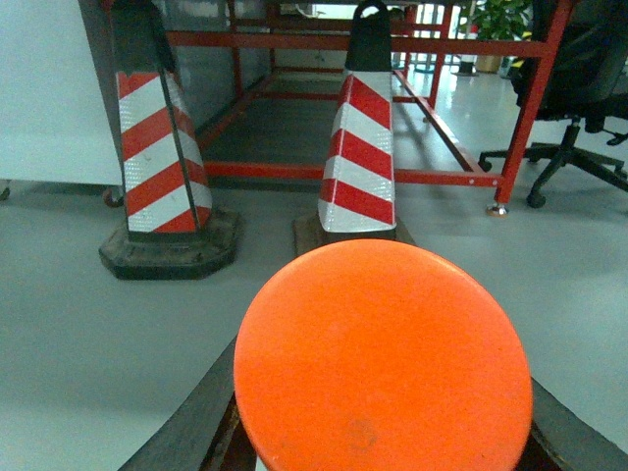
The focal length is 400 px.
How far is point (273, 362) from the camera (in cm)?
6.3
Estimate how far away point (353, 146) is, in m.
1.011
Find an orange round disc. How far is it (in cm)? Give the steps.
Location: (380, 362)
Edges: (235, 355), (524, 355)
Size in pixels = 524 − 235 = 289 px
Real size ≈ 4.8 cm
Distance from the camera = focal length × real size ÷ size in pixels = 400 × 4.8 ÷ 289 = 6.6 cm
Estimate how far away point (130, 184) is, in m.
1.009
